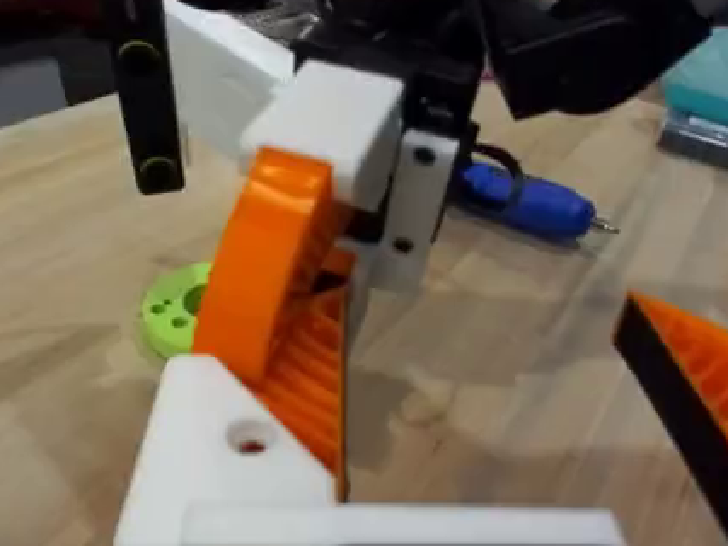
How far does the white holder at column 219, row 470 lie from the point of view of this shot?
0.10 m

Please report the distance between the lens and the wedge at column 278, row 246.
0.12 m

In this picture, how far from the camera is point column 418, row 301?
0.47 m

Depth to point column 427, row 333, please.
0.44 m

